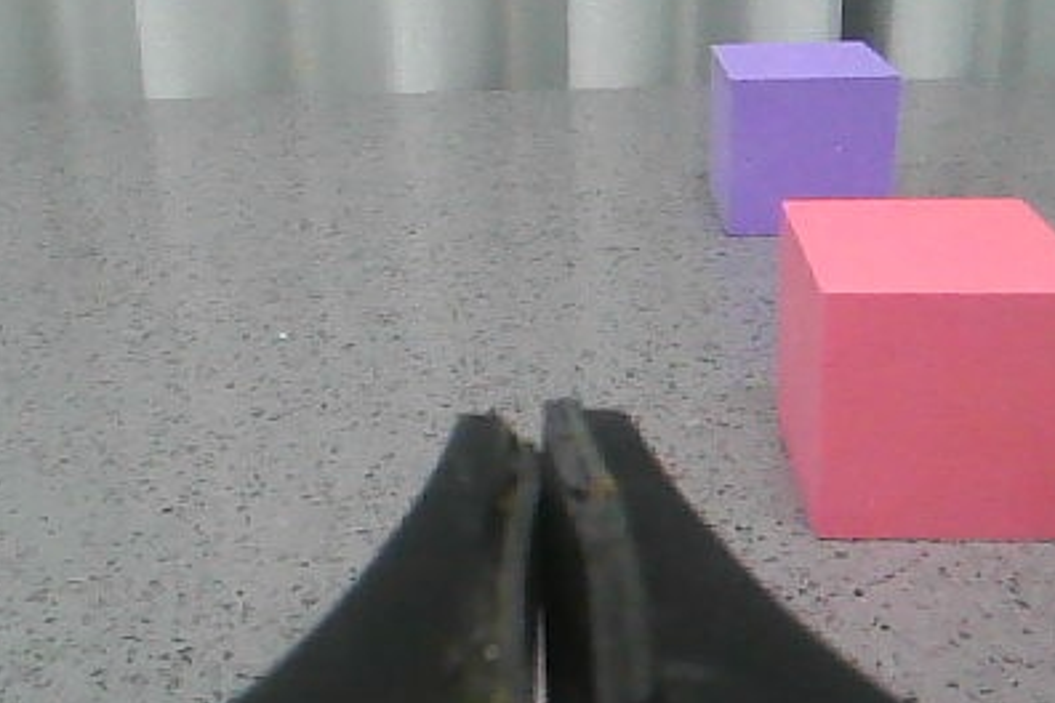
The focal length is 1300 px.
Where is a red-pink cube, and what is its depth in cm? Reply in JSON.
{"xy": [944, 320], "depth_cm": 27.8}
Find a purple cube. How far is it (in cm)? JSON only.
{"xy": [803, 113], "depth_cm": 46.9}
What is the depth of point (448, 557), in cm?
9.1
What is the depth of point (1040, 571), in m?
0.283
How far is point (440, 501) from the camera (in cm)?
10.1
